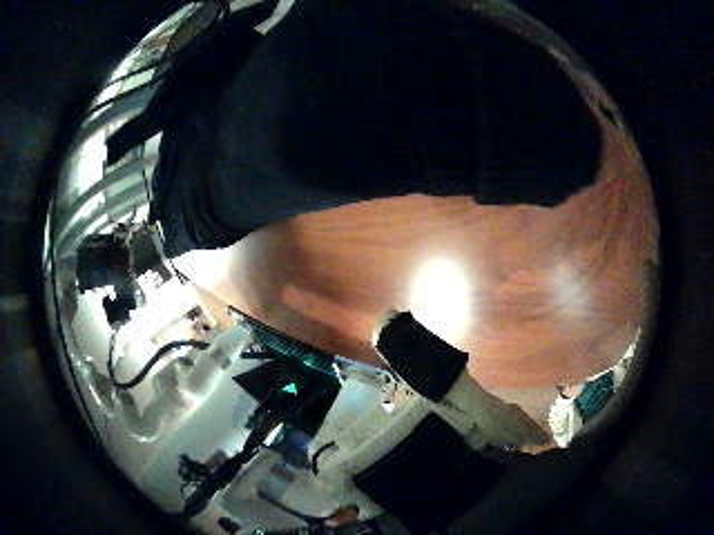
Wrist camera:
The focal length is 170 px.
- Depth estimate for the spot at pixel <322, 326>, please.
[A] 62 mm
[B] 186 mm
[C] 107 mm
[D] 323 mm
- [B]
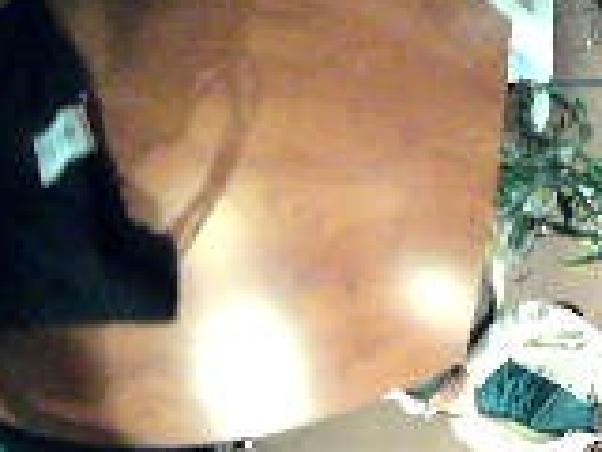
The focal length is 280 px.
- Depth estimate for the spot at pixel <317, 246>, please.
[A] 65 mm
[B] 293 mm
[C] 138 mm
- [B]
